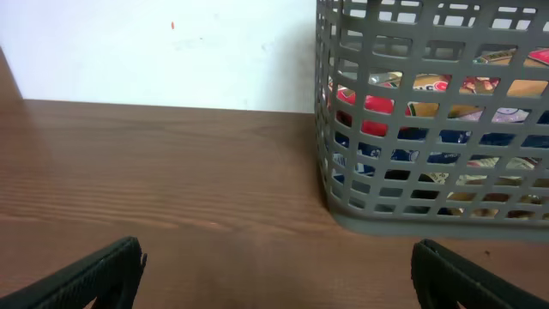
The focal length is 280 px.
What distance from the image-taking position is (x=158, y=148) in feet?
1.530

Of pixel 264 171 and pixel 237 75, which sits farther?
pixel 237 75

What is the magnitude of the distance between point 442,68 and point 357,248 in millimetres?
201

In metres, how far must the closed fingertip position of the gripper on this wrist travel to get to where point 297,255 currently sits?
0.216

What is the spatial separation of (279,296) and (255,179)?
182mm

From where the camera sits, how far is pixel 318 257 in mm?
296

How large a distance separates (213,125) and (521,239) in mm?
500

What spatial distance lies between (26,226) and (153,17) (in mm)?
407

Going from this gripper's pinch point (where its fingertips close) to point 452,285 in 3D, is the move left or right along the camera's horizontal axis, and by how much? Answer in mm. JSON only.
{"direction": "right", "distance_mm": 47}

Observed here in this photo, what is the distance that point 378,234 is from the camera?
0.325 metres

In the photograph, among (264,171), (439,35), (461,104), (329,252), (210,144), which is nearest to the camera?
(439,35)

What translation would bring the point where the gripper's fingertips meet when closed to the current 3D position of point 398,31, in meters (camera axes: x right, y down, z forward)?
(0.084, -0.118, 0.093)

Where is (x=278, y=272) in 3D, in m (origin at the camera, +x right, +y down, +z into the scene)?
(0.002, 0.117, 0.277)

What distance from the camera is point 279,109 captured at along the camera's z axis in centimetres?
61.9

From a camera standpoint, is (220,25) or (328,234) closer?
(328,234)

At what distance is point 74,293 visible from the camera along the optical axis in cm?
6.6

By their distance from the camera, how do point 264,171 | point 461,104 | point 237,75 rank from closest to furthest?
point 461,104 < point 264,171 < point 237,75

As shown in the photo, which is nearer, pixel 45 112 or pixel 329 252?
pixel 329 252

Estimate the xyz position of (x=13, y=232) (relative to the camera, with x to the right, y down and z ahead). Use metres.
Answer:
(-0.286, 0.084, 0.300)

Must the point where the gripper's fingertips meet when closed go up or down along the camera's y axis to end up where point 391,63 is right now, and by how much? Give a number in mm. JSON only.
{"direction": "up", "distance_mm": 100}

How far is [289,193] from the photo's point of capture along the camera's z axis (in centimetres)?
38.5

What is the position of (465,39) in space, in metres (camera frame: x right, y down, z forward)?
(0.128, -0.078, 0.186)

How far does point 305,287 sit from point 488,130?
211 mm

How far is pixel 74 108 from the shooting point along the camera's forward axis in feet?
1.928

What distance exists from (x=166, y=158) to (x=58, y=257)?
7.75 inches

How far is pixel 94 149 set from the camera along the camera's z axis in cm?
45.2

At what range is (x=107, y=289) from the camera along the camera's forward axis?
0.260ft
